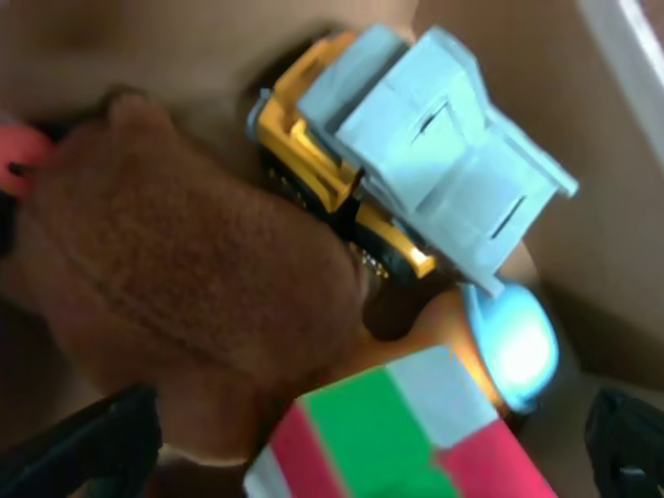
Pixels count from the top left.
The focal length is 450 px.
depth at the brown plush toy seen at [186, 278]: 11.1 centimetres.
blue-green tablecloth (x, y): No blue-green tablecloth in view.
camera-to-pale blue-grey bed seen at [433, 139] distance: 13.1 centimetres.
the surface at [245, 206]–the surface at [42, 393] distance: 8.7 centimetres.
light blue ball position in the image: [516, 339]
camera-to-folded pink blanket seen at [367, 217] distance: Can't see any folded pink blanket.
